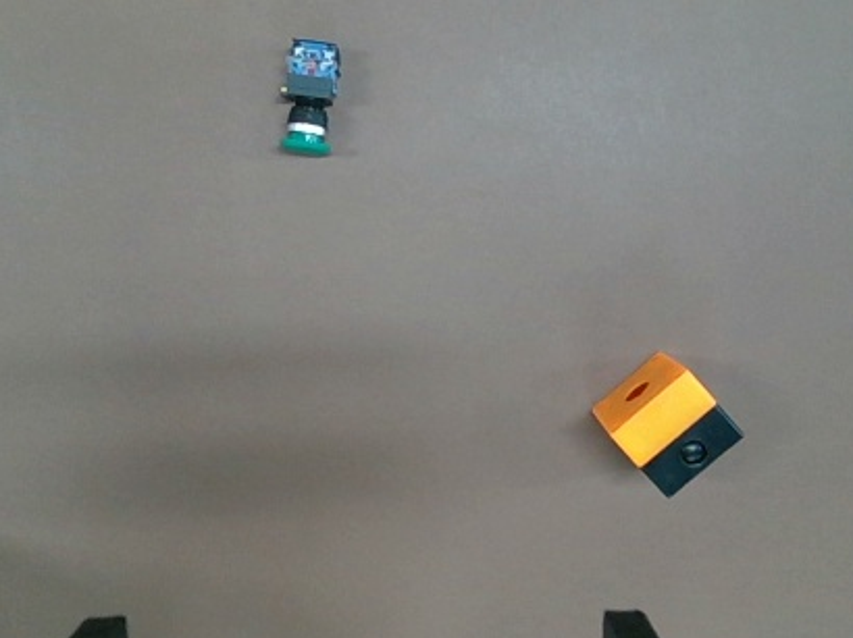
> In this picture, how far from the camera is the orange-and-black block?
567 millimetres
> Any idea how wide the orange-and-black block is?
90 millimetres
